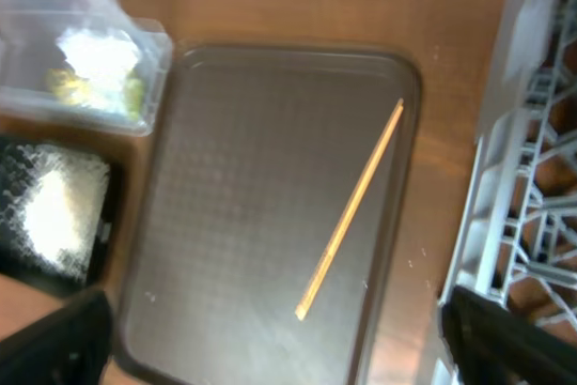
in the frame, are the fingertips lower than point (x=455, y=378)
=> no
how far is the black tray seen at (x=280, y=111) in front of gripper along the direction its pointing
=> about 32.7 centimeters
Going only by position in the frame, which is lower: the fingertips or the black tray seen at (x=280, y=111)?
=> the fingertips
